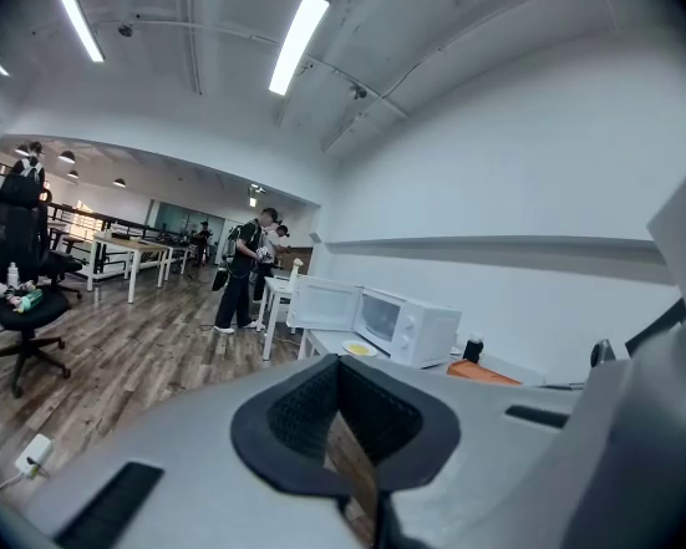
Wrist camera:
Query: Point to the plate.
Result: 361,350
